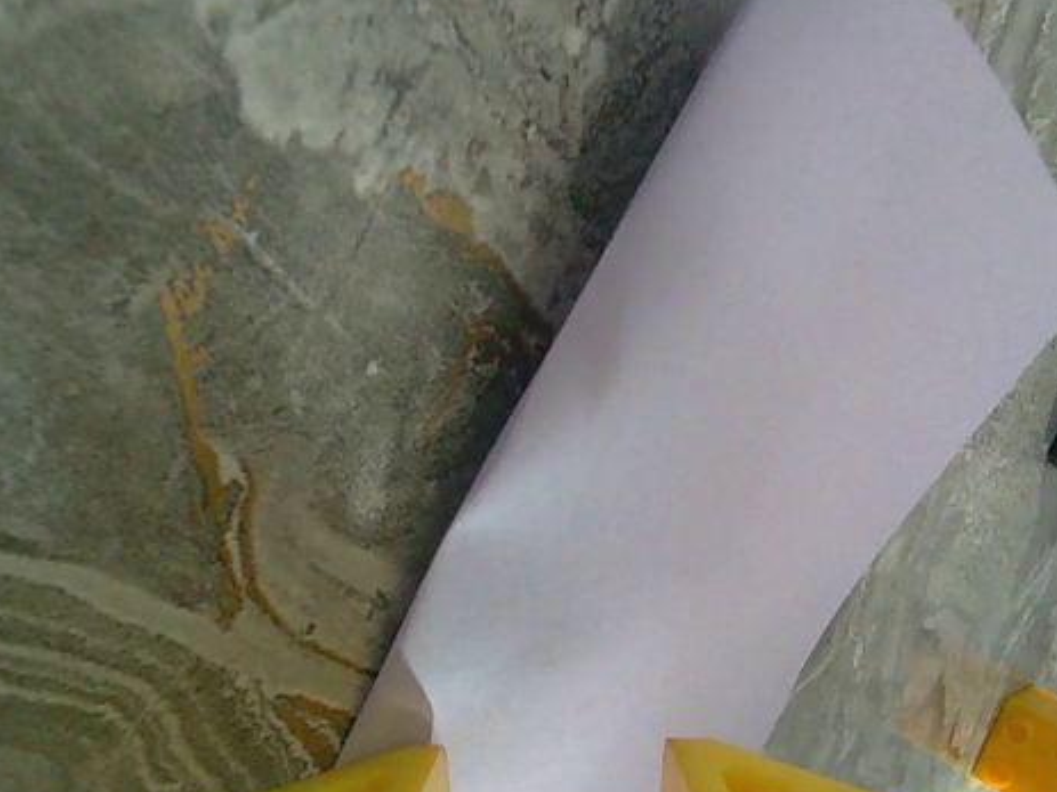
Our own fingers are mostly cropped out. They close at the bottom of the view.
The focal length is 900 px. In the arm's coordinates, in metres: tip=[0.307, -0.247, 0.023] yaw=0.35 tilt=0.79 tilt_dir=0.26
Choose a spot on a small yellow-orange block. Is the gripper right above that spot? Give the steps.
Small yellow-orange block: pixel (1053, 756)
Where the gripper would land: (499, 750)
Error right in the picture ≈ 0.221 m
Error up in the picture ≈ -0.158 m
Picture right, in the arm's axes = (cos(yaw), sin(yaw)) = (cos(0.35), sin(0.35)) = (0.939, 0.343)
Picture up, in the arm's axes = (-sin(yaw), cos(yaw)) = (-0.343, 0.939)
Move = error right × picture right + error up × picture up = 0.221 × (0.939, 0.343) + (-0.158) × (-0.343, 0.939) = (0.262, -0.073) m
New position = tip + move = (0.307, -0.247) + (0.262, -0.073) = (0.569, -0.320) m
Length of the move = √(0.262² + (-0.073)²) = 0.272 m
Lined up (within 0.02 m)? 0.272 ≥ 0.02, so no
